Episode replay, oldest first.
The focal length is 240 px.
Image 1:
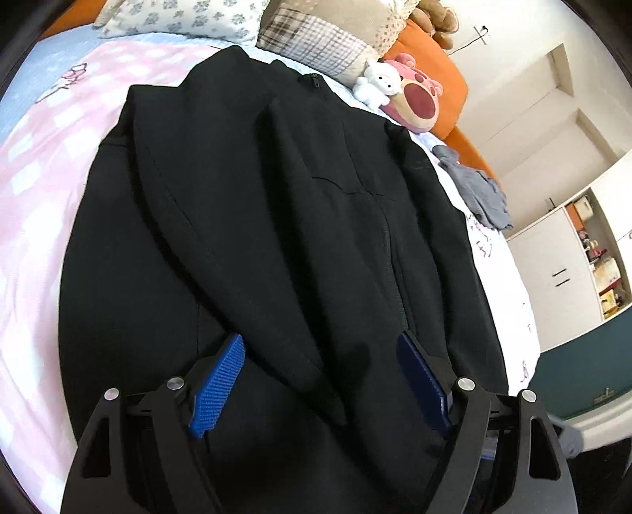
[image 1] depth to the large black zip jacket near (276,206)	16.2 cm
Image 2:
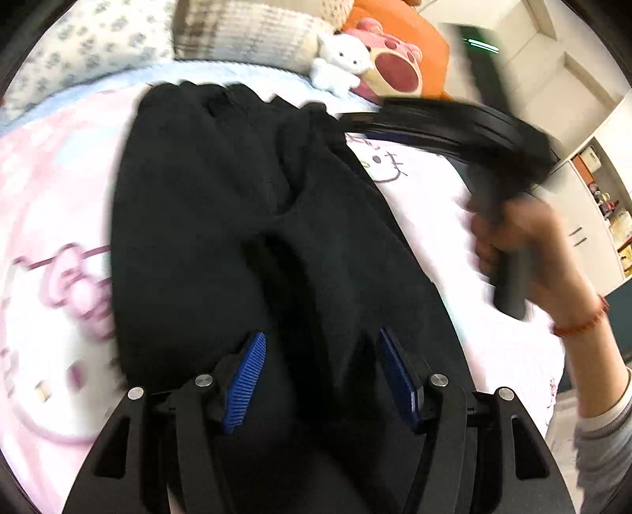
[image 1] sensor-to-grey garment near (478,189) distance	62.1 cm
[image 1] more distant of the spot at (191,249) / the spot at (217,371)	the spot at (191,249)
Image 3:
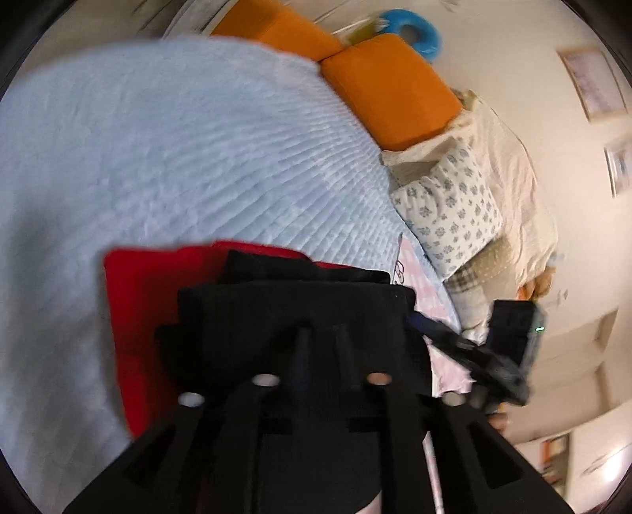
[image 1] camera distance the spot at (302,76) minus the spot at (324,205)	14.5 cm
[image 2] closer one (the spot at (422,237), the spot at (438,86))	the spot at (422,237)
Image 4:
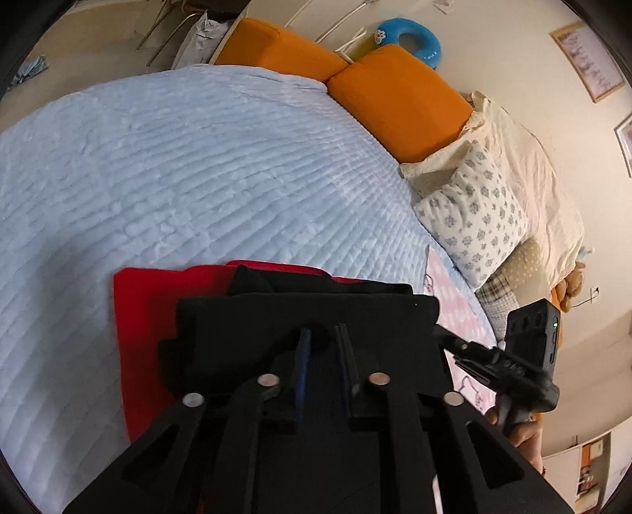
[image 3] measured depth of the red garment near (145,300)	13.8 cm
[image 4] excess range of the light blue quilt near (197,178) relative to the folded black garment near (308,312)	9.7 cm
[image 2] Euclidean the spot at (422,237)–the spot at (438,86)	91.7 cm
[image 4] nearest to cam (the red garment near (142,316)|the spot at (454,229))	the red garment near (142,316)
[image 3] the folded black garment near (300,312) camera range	14.6 cm
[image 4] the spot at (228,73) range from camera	34.7 cm
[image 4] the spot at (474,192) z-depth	59.4 cm
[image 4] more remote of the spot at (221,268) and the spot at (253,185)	the spot at (253,185)
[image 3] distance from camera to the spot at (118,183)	15.1 cm
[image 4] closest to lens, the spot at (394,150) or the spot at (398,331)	the spot at (398,331)
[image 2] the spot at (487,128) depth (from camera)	9.4 cm
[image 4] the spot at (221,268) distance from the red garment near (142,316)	7.8 cm
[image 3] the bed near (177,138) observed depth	20.8 cm
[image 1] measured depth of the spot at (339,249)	16.0 cm
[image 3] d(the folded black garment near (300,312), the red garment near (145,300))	10.9 cm
